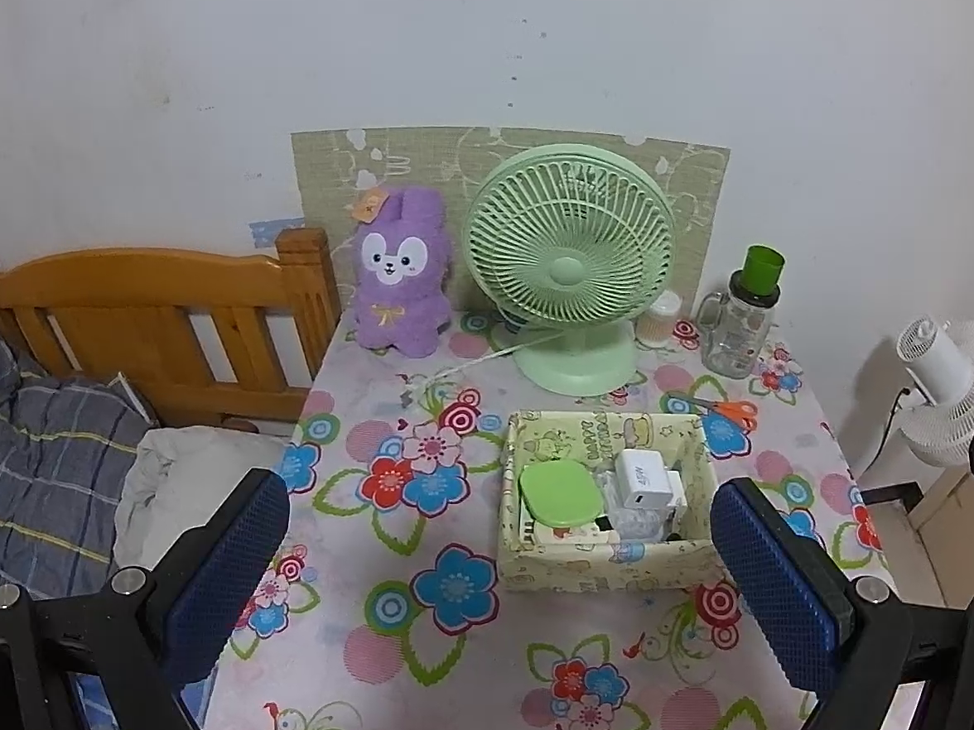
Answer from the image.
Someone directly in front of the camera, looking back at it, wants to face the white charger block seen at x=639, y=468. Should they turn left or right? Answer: left
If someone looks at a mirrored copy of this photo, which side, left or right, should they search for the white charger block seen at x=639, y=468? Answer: left
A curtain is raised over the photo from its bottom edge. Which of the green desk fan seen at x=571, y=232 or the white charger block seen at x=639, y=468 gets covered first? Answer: the white charger block
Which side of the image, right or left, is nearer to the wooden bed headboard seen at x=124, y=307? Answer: left
